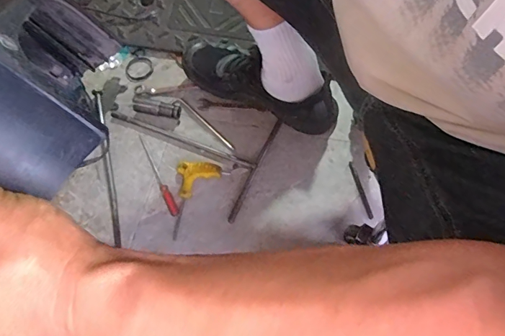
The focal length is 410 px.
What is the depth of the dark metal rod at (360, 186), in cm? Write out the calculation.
Edges: (350, 161), (371, 219)
True size across the line of sight ≈ 9.7 cm
Apparent size = √((371 − 350)² + (219 − 161)²) = 62 px
Depth = focal length × true size / apparent size = 410 × 9.7 / 62 = 64.1 cm
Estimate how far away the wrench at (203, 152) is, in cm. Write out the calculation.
Edges: (113, 111), (234, 220)
True size across the line of sight ≈ 27.3 cm
Apparent size = √((234 − 113)² + (220 − 111)²) = 163 px
Depth = focal length × true size / apparent size = 410 × 27.3 / 163 = 68.7 cm
